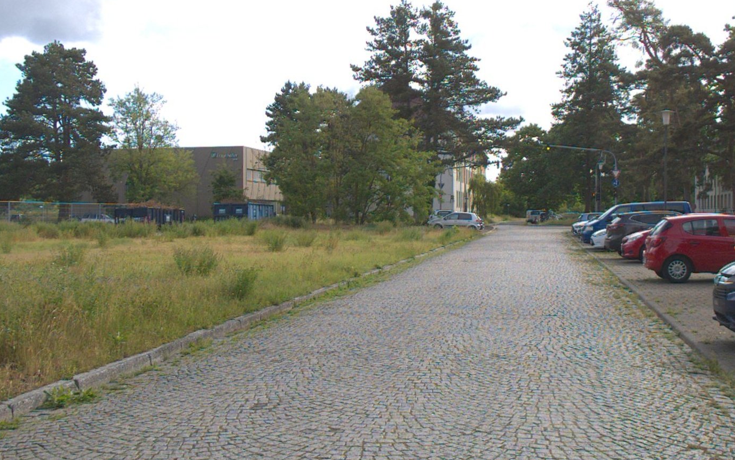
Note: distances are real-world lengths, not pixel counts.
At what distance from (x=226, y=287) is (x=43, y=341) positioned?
5.36 meters

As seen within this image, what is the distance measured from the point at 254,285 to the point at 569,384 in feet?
24.0

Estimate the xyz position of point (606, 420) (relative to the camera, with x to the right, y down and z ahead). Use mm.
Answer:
(1848, 1398, 6748)

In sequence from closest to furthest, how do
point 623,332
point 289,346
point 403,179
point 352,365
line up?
point 352,365
point 289,346
point 623,332
point 403,179

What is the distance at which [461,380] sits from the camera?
8.07 metres

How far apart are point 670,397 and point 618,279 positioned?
45.7 feet

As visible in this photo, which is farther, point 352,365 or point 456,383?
point 352,365

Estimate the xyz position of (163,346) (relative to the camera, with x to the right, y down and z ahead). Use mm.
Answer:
(-2382, 1295, 10001)

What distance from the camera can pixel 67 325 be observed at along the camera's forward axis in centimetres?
924

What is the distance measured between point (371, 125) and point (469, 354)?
54188mm

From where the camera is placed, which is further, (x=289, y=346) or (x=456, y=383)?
(x=289, y=346)

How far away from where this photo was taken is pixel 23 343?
330 inches

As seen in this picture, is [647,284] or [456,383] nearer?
[456,383]

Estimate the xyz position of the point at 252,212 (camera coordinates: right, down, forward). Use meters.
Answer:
(-7.79, -1.08, 57.83)

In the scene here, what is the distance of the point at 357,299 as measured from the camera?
15615 millimetres

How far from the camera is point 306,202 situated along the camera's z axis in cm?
6270

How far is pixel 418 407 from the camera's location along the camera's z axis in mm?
7036

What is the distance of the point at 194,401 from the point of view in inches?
286

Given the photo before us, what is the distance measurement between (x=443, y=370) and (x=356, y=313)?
204 inches

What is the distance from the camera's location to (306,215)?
211 ft

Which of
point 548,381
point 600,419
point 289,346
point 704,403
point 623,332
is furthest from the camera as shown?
point 623,332

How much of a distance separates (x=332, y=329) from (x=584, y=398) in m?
4.79

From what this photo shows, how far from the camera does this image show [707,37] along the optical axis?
200ft
